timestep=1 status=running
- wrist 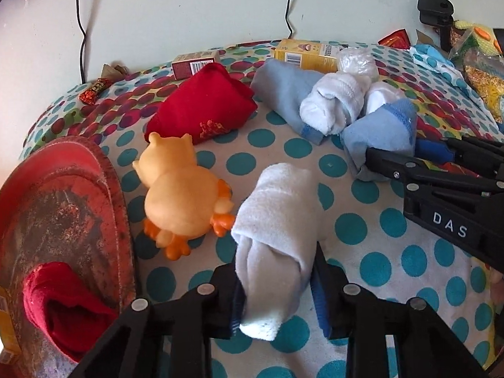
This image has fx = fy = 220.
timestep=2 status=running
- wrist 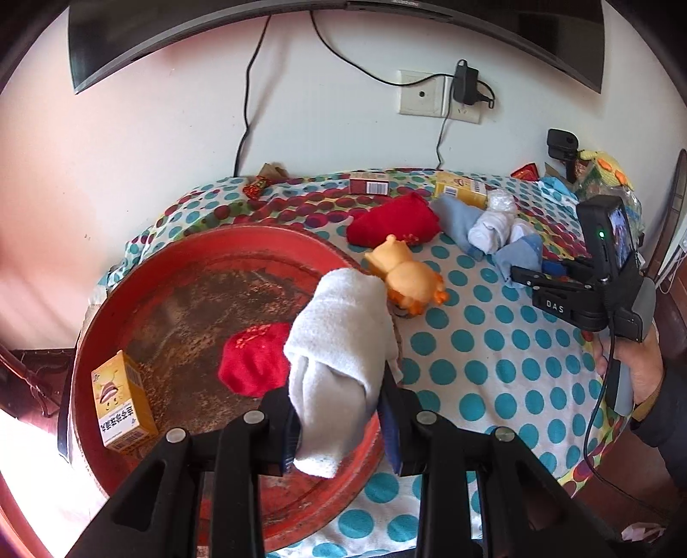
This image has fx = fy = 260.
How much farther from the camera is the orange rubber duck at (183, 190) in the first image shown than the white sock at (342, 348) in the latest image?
0.9in
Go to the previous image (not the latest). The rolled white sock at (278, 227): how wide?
Roughly 1.4in
